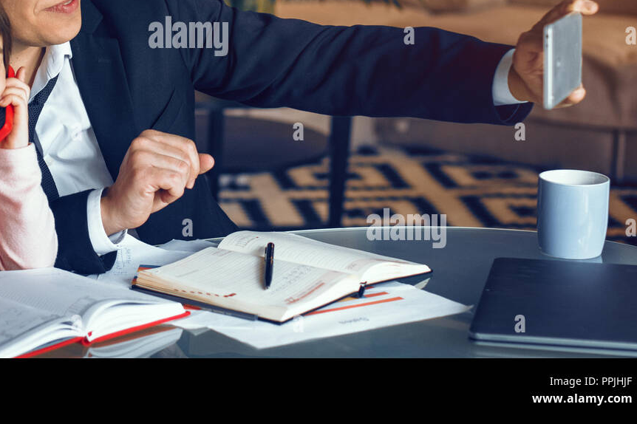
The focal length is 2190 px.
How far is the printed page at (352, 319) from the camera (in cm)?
245.5
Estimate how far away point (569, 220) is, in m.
2.651
